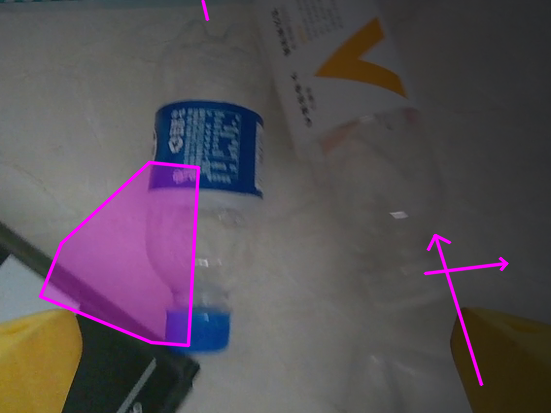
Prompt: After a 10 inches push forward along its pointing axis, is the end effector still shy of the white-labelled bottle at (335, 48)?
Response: no

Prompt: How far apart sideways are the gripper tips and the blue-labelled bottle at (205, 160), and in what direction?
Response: 1.0 inches to the left

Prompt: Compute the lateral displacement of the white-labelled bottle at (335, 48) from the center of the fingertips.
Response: 1.3 inches to the right

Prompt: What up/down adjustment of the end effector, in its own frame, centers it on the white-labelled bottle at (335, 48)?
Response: 2.1 inches up

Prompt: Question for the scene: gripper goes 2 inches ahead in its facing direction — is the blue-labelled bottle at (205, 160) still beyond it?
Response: yes

